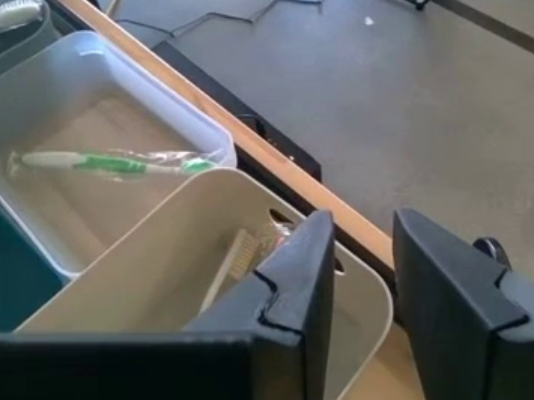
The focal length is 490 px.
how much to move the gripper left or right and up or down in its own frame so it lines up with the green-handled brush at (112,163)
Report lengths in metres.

Go 0.167 metres left and 0.084 metres down.

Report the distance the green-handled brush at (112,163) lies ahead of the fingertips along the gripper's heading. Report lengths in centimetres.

23.2 centimetres more.

